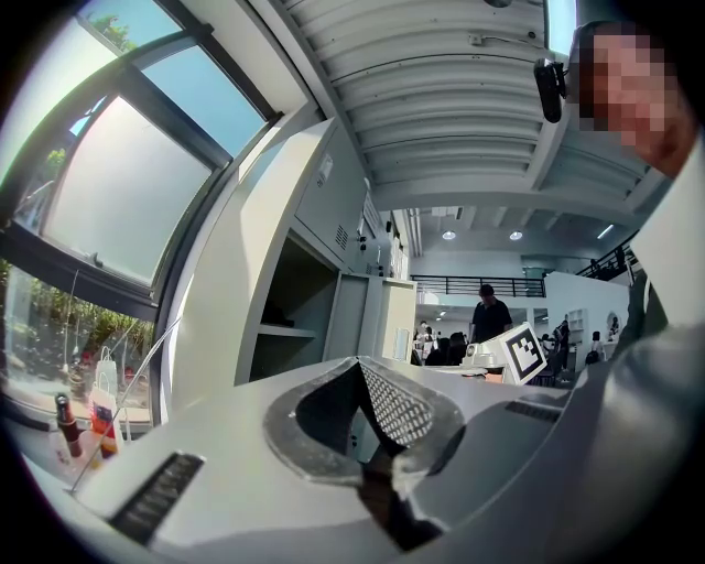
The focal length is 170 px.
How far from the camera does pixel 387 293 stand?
524 millimetres

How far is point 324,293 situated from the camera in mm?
546

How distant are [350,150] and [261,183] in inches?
14.82

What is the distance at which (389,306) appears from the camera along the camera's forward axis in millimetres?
512

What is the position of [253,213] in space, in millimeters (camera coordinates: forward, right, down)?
(368, -254, -168)

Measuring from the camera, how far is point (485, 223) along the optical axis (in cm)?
443.8

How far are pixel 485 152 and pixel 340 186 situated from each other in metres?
1.717

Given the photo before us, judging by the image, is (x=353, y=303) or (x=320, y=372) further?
(x=353, y=303)

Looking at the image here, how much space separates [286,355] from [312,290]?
9.66 inches

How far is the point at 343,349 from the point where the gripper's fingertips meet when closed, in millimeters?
395

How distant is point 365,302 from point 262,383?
0.445 meters

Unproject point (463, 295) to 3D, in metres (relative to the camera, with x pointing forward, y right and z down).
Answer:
(6.067, 4.419, 0.667)

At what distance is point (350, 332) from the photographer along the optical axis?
1.594 feet

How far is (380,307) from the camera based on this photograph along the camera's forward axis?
508mm

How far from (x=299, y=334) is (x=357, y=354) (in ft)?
0.578

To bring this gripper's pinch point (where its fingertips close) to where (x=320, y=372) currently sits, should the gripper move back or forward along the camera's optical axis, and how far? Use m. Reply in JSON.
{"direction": "back", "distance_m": 0.024}

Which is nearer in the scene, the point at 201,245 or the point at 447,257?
the point at 201,245

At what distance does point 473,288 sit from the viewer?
588.0 centimetres

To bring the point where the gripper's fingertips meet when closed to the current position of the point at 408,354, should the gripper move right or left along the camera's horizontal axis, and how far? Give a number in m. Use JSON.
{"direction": "right", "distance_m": 0.151}

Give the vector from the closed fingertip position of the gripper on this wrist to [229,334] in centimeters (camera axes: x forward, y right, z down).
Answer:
(14.1, -23.2, 4.6)

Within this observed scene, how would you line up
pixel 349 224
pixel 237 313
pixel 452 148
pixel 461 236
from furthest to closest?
pixel 461 236 > pixel 452 148 > pixel 349 224 > pixel 237 313

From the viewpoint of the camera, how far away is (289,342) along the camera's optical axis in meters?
0.538

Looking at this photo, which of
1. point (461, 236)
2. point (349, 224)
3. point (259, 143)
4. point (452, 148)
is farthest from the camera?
point (461, 236)

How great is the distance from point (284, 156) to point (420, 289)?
730.1 centimetres

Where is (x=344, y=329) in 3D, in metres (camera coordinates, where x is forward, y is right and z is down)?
(0.490, -0.031, 0.153)

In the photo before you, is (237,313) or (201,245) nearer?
(237,313)

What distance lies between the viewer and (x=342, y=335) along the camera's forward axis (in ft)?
1.592
